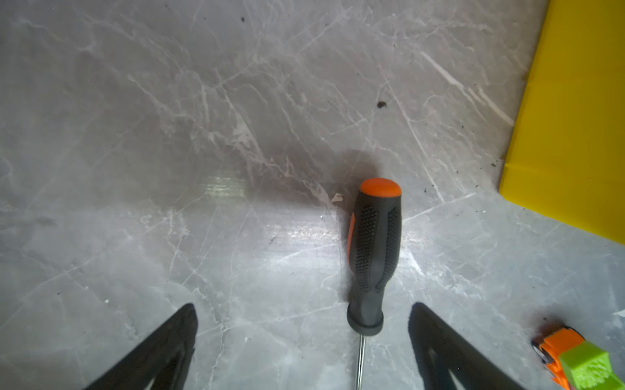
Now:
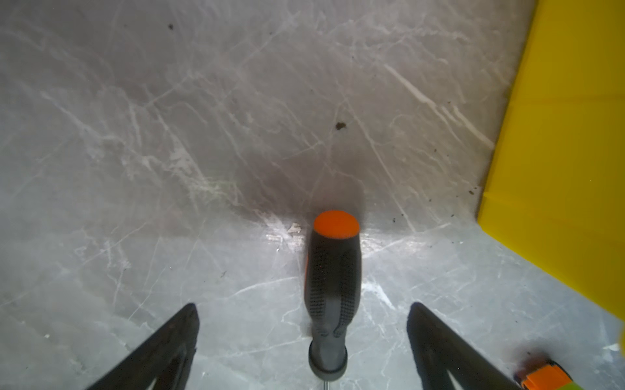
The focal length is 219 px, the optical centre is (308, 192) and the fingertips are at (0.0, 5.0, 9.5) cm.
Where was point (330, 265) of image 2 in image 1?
[378, 222]
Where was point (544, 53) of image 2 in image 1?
[558, 40]
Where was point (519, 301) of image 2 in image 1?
[535, 267]
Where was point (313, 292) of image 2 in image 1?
[359, 248]
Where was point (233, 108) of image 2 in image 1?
[290, 89]
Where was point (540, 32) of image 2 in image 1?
[554, 23]
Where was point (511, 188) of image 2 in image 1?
[530, 157]
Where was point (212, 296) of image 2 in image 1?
[260, 262]
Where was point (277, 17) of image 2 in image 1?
[332, 12]
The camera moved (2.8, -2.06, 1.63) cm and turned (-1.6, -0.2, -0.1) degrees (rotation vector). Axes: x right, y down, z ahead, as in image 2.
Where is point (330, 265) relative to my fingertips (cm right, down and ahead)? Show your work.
In image 1: (378, 222)
Lens distortion: small
With the camera's turn undone = (378, 222) rotated by (1.6, 0.2, 0.1) degrees = (379, 216)
Parallax in x = 379 - 330 = 49 px
Pixels from centre = 379 - 308 = 71 px
Depth = (focal length * move right - pixels from centre * move ahead) / parallax = (219 * 2.8 - 71 * 1.63) / 49 = (613.2 - 115.73) / 49 = 497.47 / 49 = 10.2 cm
Right of the camera: about 1.0 cm
Down from the camera: about 3.2 cm
Offset = (right, down, depth) - fingertips = (1.0, 3.2, 10.2) - (0.0, 5.0, 9.5) = (1.0, -1.8, 0.7) cm
Would the fingertips close on that exact spot? maybe
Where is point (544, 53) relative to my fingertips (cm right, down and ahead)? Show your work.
In image 1: (558, 40)
Lens distortion: small
With the camera's turn undone = (558, 40) rotated by (1.6, 0.2, 0.1) degrees = (565, 31)
Parallax in y = 31 - 53 = -22 px
Pixels from centre = 31 - 192 = -161 px
Depth = (focal length * move down - pixels from centre * move ahead) / parallax = (219 * (-2.06) - (-161) * 1.63) / (-22) = (-451.14 - (-262.43)) / (-22) = -188.71 / (-22) = 8.6 cm
Right of the camera: about 9.3 cm
Down from the camera: about -5.1 cm
Offset = (right, down, depth) - fingertips = (9.3, -5.1, 8.6) - (0.0, 5.0, 9.5) = (9.3, -10.1, -0.9) cm
Would the fingertips close on that exact spot? no
